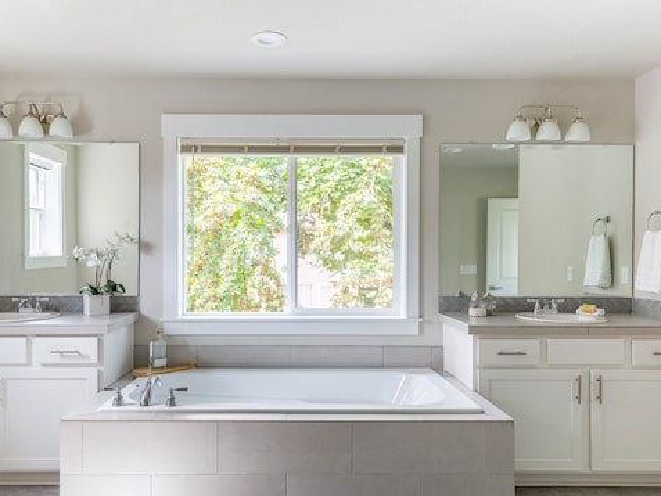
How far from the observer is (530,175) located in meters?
3.59

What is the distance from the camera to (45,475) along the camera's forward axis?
289cm

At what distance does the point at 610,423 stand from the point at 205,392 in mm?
2189

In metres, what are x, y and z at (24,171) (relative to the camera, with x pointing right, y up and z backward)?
(-1.86, 0.47, -3.31)

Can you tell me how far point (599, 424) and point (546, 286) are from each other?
35.2 inches

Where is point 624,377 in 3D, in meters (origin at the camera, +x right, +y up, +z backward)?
(1.53, -0.68, -3.05)

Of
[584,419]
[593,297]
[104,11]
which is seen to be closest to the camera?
[104,11]

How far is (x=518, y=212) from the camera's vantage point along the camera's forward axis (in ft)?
11.7

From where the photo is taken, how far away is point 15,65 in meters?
3.15

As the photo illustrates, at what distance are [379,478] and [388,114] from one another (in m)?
2.11

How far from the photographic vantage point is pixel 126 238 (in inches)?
132

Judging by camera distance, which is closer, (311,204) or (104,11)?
(104,11)

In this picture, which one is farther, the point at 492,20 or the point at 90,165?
the point at 90,165

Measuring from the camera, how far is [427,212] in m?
3.52

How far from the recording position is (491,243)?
3552 mm

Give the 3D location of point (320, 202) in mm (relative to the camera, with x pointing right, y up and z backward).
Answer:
(-64, 282, -3555)

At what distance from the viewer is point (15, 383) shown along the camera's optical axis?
2.82 meters

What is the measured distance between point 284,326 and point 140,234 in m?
1.05

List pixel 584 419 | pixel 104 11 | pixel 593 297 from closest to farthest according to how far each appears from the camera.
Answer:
pixel 104 11, pixel 584 419, pixel 593 297

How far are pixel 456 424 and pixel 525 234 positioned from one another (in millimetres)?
1564

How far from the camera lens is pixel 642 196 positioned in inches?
139

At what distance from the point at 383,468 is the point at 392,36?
2047mm

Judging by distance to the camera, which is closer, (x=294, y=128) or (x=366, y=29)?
(x=366, y=29)
